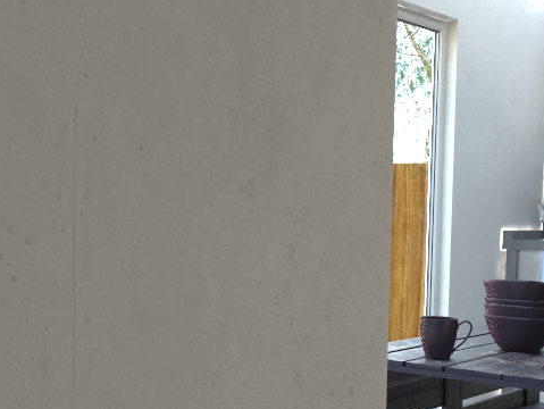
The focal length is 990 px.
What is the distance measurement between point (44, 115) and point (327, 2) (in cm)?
32

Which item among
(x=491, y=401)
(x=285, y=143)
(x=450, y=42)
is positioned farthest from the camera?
(x=450, y=42)

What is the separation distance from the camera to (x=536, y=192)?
19.4ft

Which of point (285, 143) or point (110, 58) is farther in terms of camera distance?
point (285, 143)

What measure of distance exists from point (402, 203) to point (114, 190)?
4250 mm

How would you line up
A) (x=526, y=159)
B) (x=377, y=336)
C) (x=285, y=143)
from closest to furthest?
1. (x=285, y=143)
2. (x=377, y=336)
3. (x=526, y=159)

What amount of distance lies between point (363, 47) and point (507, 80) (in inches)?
191

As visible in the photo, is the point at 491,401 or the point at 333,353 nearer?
the point at 333,353

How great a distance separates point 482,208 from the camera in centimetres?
534

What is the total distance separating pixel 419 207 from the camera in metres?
4.95

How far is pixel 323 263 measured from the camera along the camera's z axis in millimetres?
815

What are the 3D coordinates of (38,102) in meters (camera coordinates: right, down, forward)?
(-0.13, -0.06, 0.57)

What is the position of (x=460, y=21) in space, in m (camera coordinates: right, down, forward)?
(0.92, -0.89, 5.08)

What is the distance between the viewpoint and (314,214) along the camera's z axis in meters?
0.80

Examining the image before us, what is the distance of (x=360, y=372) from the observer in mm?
865

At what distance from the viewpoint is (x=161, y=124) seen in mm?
655

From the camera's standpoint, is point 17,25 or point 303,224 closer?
point 17,25

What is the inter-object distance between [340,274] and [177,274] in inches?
8.1

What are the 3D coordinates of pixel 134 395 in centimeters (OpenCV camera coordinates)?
(-9, 12, 63)

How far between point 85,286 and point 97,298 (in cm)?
1

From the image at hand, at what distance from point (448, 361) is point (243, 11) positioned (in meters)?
2.10

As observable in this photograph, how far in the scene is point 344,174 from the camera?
84cm

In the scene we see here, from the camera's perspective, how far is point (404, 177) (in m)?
4.82
